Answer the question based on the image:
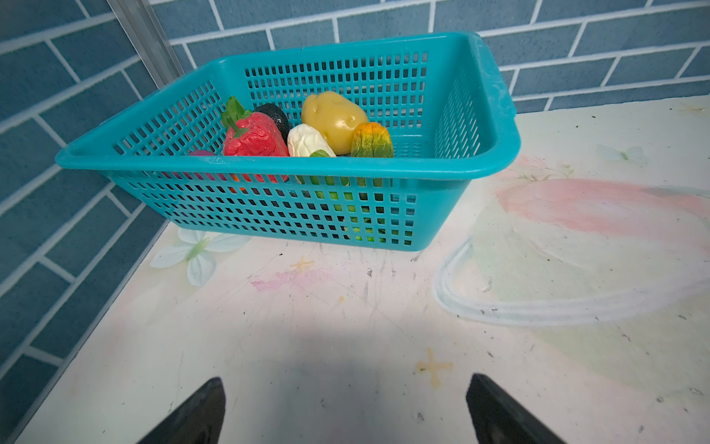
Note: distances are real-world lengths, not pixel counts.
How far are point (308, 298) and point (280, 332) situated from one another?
3.4 centimetres

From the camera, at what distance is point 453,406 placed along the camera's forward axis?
0.152 m

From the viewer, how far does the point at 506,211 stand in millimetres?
247

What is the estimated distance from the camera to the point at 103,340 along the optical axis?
0.215 metres

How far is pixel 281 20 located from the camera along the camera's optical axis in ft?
1.111

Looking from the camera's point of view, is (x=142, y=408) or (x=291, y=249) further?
(x=291, y=249)

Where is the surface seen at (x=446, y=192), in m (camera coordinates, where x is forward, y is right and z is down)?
(0.152, 0.062, -0.028)

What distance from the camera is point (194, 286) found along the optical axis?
23.9 cm

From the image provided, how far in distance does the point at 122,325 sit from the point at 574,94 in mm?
628

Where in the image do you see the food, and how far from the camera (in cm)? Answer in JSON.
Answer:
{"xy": [307, 130], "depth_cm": 29.8}

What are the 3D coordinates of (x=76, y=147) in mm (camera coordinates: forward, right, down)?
(219, -236, -79)

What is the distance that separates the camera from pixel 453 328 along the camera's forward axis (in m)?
0.181

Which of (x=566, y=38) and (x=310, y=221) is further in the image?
(x=566, y=38)

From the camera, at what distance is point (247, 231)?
25.9cm

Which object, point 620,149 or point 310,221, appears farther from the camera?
point 620,149

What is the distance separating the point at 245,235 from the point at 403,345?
0.642ft

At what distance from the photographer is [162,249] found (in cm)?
27.7

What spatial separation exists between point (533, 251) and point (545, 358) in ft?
0.285
